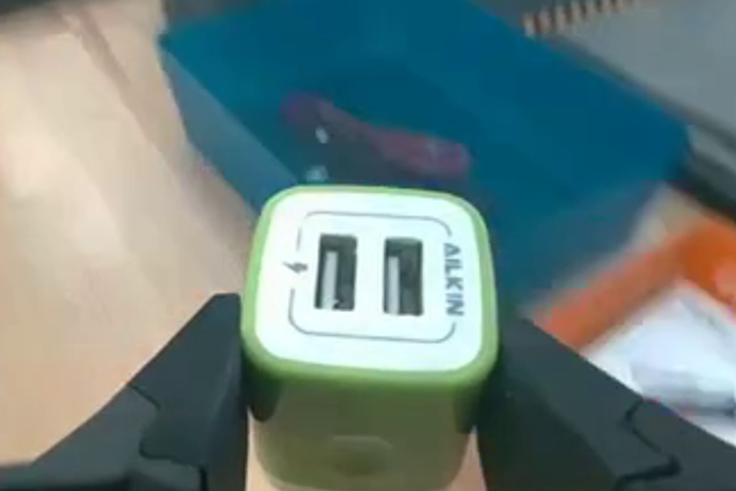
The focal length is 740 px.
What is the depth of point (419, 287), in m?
0.095
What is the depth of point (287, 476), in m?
0.109
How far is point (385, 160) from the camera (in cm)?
40.7
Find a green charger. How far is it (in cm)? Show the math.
Location: (371, 326)
Edge pixels: (244, 344), (496, 344)
Size in the image = 496 - 244 = 252 px
Physical size ~ 3.0 cm
Depth = focal length * physical size / size in the image = 740 * 3.0 / 252 = 8.8 cm
